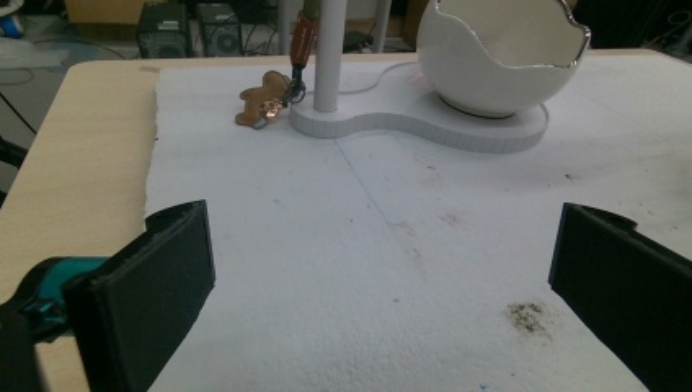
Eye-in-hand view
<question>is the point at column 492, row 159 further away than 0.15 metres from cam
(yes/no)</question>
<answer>yes</answer>
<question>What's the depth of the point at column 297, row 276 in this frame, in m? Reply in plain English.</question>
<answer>Close to 0.185 metres.</answer>
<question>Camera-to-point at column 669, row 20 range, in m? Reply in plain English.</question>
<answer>About 2.047 metres from the camera.</answer>
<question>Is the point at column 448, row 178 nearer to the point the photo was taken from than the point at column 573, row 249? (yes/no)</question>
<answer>no</answer>
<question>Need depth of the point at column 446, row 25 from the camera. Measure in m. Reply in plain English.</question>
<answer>Roughly 0.273 metres.</answer>
